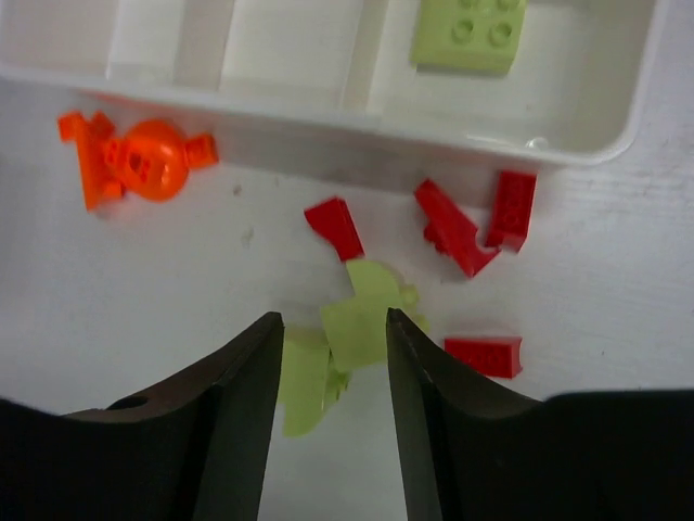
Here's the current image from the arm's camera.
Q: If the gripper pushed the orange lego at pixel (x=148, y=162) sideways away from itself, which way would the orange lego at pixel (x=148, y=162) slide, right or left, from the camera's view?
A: left
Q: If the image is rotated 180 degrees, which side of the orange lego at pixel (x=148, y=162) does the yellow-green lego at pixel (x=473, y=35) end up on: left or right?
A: left
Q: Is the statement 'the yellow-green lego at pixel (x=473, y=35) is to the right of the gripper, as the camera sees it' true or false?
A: true
